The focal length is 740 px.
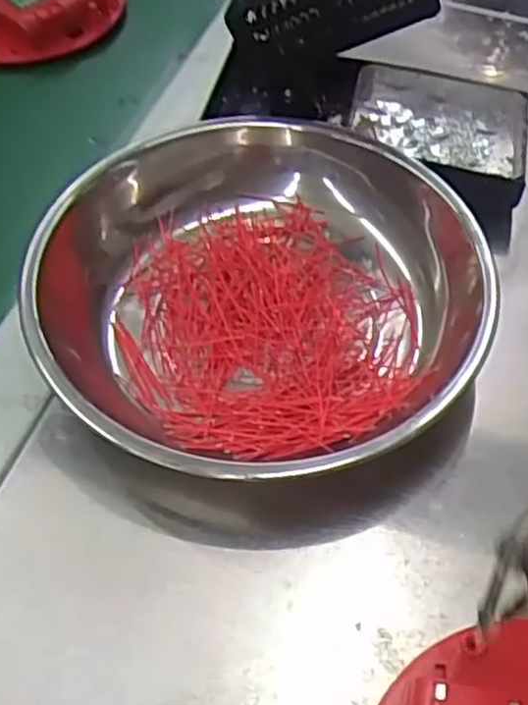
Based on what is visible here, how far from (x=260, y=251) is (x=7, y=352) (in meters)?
0.121

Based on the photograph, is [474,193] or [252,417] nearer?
[252,417]

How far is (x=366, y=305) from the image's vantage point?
0.345 meters

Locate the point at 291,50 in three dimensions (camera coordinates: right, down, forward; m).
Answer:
(0.014, -0.145, 0.368)

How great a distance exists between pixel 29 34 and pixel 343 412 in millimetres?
307

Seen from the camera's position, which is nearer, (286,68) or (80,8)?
(286,68)

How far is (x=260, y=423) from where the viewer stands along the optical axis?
0.996 ft

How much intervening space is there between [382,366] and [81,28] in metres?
0.292

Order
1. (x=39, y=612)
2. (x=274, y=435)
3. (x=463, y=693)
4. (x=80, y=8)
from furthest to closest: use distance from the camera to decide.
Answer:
(x=80, y=8) > (x=274, y=435) > (x=39, y=612) > (x=463, y=693)

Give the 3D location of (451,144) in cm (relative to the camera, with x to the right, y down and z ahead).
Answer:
(10.1, -11.0, 39.5)

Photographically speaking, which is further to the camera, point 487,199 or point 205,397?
point 487,199

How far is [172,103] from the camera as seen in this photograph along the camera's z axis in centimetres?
47.0

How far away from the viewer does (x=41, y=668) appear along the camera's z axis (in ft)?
0.833

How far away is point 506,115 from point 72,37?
10.23 inches

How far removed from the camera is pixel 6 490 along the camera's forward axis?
11.70 inches

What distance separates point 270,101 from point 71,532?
0.791 ft

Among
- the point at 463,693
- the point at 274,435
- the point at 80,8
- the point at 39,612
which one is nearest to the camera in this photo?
the point at 463,693

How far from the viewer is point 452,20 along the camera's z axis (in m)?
0.502

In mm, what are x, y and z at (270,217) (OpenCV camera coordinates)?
(4, -67, 378)

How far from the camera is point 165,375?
12.79 inches

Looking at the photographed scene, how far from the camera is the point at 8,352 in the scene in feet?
1.101

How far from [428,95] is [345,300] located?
0.147 meters

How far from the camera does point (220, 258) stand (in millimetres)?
348
